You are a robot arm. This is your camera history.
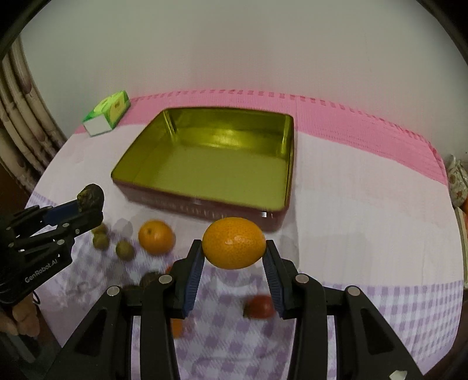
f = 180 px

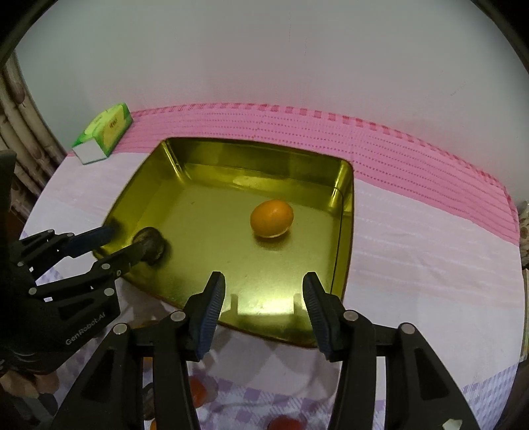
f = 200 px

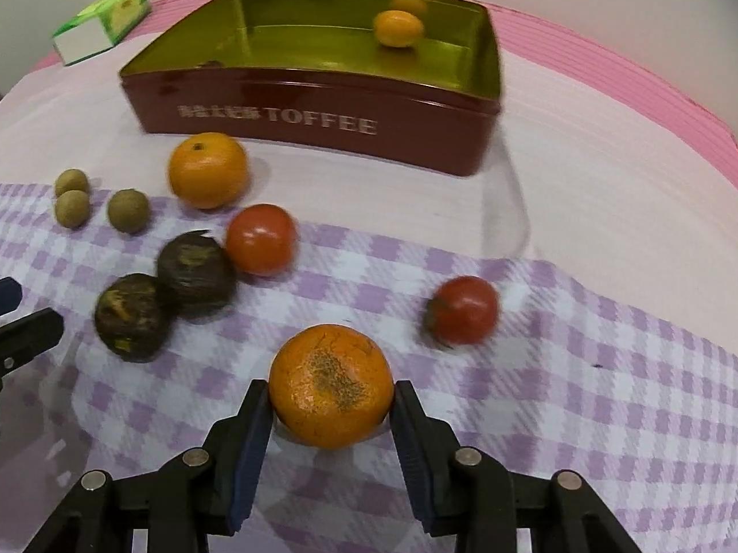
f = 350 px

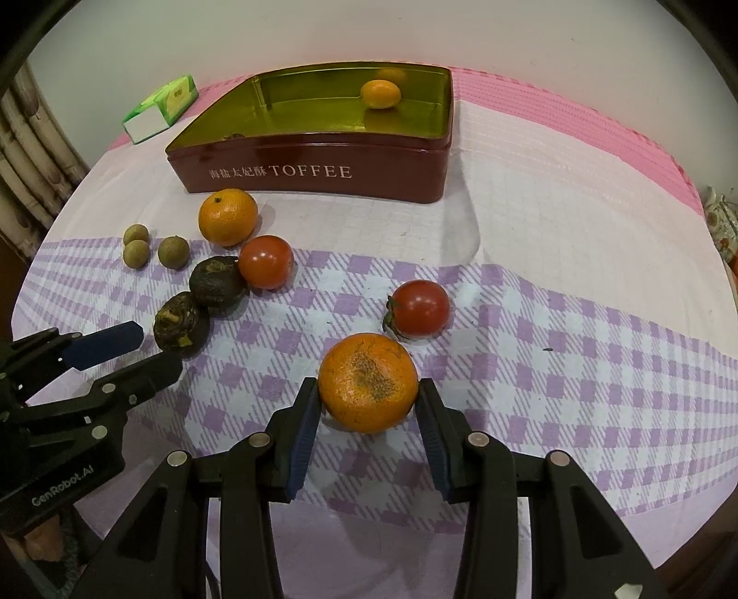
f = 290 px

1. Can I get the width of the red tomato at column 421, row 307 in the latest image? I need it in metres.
0.030 meters.
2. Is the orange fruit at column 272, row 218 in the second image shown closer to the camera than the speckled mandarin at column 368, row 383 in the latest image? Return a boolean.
False
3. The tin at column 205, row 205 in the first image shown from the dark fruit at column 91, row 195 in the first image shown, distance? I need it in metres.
0.123 meters.
